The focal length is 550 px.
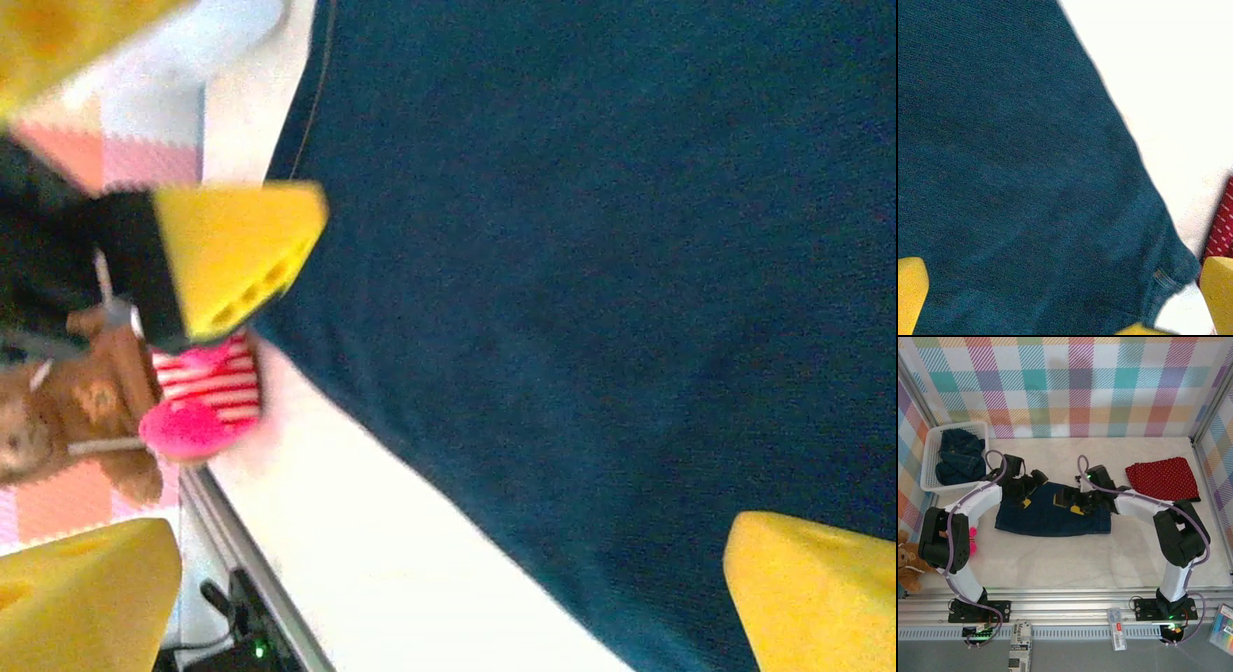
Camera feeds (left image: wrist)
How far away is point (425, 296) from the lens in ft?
0.817

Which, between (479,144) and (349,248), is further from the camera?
(349,248)

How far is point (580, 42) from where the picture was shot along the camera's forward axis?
0.173 meters

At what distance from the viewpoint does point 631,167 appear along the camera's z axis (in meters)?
0.160

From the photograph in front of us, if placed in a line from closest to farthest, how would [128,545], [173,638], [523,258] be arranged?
1. [128,545]
2. [523,258]
3. [173,638]

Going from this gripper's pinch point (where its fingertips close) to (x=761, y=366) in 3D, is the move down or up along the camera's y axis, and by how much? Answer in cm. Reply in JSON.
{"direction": "up", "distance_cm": 2.8}

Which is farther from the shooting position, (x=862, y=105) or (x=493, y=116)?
(x=493, y=116)

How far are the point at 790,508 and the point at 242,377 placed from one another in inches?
14.10

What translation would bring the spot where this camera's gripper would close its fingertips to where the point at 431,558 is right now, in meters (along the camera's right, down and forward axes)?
(-0.006, 0.073, 0.175)

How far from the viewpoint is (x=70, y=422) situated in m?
0.502

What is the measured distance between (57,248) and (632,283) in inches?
6.89

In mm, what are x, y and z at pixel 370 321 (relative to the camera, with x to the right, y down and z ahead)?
(-37, -9, 286)

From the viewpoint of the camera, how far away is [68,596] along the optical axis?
0.225ft

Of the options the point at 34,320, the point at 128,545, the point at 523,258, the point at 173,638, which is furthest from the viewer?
the point at 173,638

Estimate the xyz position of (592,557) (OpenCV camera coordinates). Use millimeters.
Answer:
(50, 73, 182)

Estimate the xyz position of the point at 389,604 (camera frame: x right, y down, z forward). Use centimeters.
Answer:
(-2.8, 14.7, 30.2)

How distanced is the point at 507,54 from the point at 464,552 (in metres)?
0.206

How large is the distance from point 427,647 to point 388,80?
0.281m

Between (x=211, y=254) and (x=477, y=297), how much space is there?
0.099m

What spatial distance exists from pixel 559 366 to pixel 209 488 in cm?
50.4

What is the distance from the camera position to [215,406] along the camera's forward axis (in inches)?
15.29

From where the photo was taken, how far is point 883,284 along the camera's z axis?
116 millimetres

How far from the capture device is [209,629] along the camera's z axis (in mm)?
611

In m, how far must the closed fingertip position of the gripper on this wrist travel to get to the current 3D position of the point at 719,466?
0.092

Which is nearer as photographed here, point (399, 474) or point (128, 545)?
point (128, 545)

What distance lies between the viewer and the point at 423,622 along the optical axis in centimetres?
27.8

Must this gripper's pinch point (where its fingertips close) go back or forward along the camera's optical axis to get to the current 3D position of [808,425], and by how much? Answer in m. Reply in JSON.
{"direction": "forward", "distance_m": 0.037}
